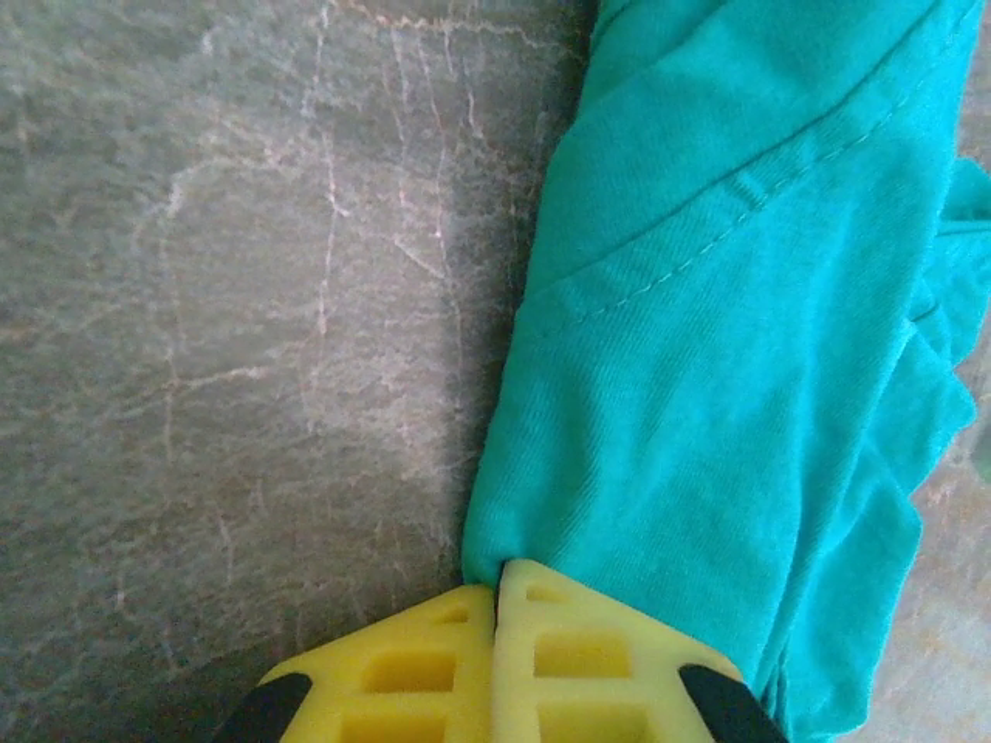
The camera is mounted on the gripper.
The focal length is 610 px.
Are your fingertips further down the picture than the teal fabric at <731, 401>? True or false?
True.

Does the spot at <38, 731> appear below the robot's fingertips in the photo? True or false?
True.

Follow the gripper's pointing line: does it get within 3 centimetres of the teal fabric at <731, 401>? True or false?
False

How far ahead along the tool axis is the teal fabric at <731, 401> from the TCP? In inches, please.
Roughly 0.5 inches ahead of the tips.

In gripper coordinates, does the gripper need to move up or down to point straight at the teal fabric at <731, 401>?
It's up in the gripper's frame.

